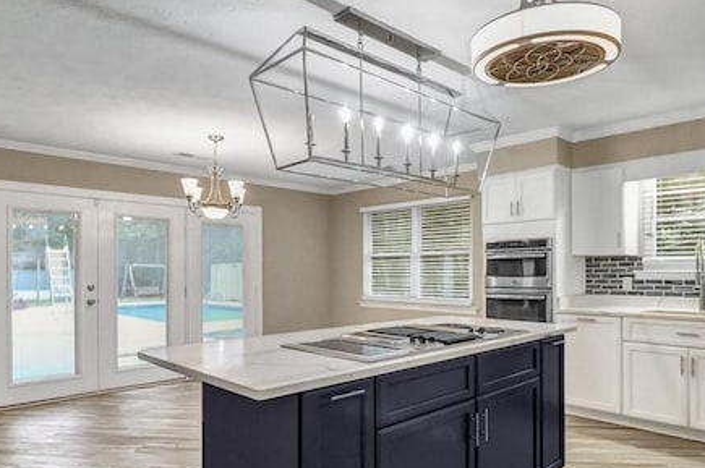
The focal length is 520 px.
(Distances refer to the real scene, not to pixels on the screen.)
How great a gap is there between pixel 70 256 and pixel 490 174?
13.5 ft

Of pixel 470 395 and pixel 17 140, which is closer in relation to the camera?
pixel 470 395

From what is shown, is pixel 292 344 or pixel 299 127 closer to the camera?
pixel 292 344

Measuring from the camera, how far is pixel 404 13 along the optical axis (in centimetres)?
255

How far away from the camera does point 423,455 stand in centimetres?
201

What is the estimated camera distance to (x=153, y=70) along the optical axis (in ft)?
10.9

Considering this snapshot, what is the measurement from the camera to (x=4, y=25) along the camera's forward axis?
279 centimetres

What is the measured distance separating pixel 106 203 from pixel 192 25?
10.8ft

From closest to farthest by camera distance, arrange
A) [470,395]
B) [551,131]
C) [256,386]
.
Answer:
[256,386], [470,395], [551,131]

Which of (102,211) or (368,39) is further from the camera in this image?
(102,211)

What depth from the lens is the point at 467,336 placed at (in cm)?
247

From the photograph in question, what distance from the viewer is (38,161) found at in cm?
515

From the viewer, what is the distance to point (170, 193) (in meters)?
5.93

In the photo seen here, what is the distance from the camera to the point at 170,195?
5.93m

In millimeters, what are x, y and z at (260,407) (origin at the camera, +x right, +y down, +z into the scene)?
(-306, 585, 1724)

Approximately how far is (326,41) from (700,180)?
342cm

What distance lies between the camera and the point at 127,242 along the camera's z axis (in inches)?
221

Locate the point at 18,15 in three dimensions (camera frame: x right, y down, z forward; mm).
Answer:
(-1569, -1024, 2689)

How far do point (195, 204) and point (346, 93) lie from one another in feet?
4.86

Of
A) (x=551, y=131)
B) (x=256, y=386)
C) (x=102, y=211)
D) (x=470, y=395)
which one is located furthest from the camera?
(x=102, y=211)

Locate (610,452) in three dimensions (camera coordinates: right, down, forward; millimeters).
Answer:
(1746, 1481, 3266)

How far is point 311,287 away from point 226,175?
1.85 metres

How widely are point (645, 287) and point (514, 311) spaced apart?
1.11 meters
